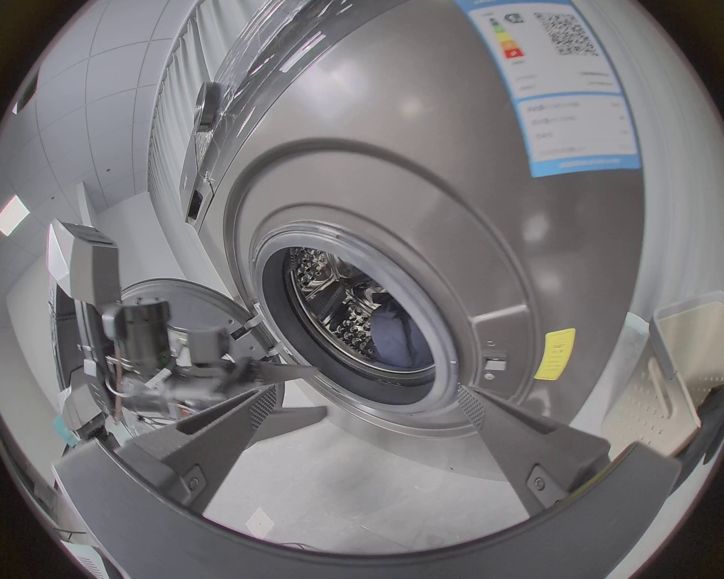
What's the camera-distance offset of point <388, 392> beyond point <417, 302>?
17.7 centimetres.
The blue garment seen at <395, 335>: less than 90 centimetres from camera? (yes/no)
Yes.
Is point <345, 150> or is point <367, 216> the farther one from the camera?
Point <367, 216>.
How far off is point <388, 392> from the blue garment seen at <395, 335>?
15.4 centimetres.
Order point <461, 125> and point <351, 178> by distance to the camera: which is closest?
Point <461, 125>.
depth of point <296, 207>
17.2 centimetres.
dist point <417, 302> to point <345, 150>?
12.1 centimetres.
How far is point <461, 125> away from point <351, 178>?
7.7 centimetres.
